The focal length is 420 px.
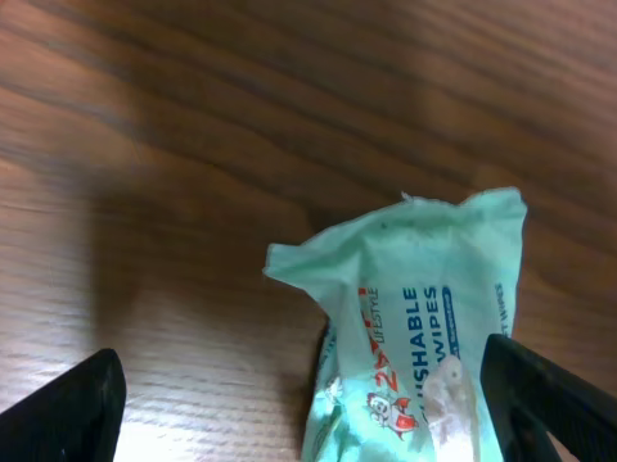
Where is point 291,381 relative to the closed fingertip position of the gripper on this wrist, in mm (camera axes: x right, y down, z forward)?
(-2, 14, 38)

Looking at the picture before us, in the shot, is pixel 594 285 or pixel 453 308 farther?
pixel 594 285

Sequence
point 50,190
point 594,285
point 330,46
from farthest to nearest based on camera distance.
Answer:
point 594,285
point 330,46
point 50,190

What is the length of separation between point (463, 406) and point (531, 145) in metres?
0.099

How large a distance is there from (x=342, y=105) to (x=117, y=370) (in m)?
0.101

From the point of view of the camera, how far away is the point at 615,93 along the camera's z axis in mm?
168

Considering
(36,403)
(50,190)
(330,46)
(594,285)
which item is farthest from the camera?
(594,285)

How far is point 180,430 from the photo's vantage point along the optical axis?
0.404ft

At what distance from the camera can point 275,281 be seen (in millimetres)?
131

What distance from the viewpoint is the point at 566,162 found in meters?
0.162

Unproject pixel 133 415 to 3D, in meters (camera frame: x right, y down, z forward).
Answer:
(-0.051, 0.054, 0.119)

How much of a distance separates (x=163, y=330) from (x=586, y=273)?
0.516 feet

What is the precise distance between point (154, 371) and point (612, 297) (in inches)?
6.82

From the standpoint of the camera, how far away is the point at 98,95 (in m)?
0.116

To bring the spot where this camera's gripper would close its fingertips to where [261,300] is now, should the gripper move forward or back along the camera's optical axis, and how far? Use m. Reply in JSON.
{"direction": "forward", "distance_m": 0.035}

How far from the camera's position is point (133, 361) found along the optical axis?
11.9 centimetres

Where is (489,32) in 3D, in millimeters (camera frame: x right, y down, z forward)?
(65, -72, 152)

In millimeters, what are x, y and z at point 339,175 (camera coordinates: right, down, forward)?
(10, -18, 136)

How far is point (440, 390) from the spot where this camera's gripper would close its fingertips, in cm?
4.4

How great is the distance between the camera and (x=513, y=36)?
15.5 centimetres

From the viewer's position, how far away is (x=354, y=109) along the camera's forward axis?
0.138 meters

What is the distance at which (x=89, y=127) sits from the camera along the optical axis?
0.115 meters

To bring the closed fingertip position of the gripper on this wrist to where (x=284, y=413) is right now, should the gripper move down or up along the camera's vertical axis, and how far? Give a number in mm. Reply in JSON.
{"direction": "down", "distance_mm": 24}

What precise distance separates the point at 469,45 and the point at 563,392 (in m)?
0.123

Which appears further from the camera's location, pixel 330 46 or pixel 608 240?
pixel 608 240

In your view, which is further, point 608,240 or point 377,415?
point 608,240

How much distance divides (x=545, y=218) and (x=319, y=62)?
0.102 meters
